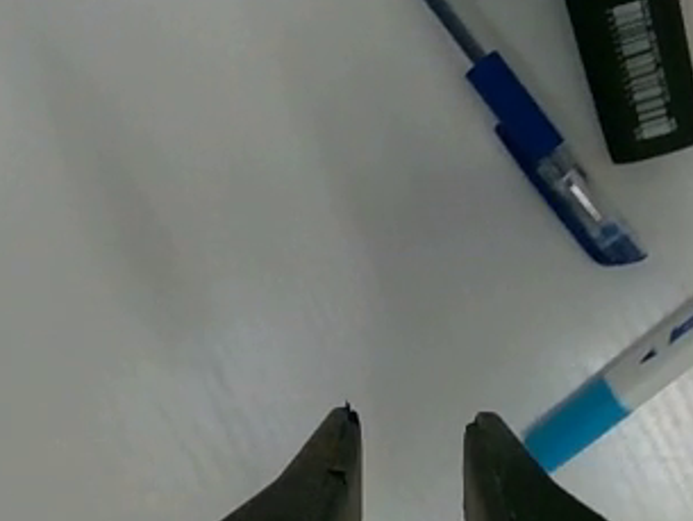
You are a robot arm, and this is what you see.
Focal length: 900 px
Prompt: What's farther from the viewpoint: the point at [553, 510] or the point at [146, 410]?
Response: Seen from the camera, of the point at [553, 510] and the point at [146, 410] the further one is the point at [146, 410].

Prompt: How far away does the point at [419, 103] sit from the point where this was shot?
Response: The distance between the camera and the point at [419, 103] comes out to 237 millimetres.

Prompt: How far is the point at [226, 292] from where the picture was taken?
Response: The z-distance from the camera to the point at [226, 292] is 258 millimetres.

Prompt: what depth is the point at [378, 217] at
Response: The z-distance from the camera to the point at [378, 217] is 244 millimetres.

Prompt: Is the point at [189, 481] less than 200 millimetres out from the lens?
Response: No

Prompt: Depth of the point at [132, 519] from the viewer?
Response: The point at [132, 519] is at a depth of 276 millimetres.

